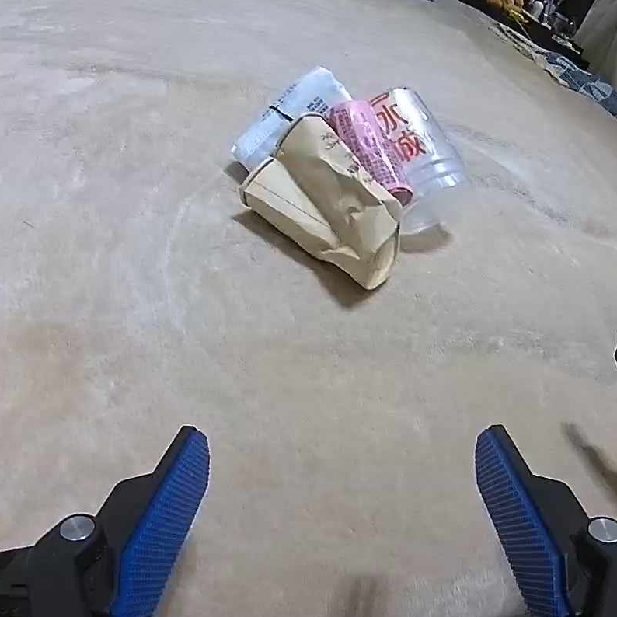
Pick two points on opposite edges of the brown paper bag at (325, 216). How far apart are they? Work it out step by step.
Actual span ~ 5.2 cm
Edges: (301, 245), (366, 170)
Span in the image = sqrt((366 - 301)**2 + (245 - 170)**2) = 99 px
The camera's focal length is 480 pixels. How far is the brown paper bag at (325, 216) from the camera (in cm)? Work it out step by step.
Depth = focal length * actual span / span in the image = 480 * 5.2 / 99 = 25.2 cm
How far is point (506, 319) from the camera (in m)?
0.295
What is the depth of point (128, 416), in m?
0.167
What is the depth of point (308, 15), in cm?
60.3
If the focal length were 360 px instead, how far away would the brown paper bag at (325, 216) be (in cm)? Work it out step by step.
Depth = focal length * actual span / span in the image = 360 * 5.2 / 99 = 18.9 cm
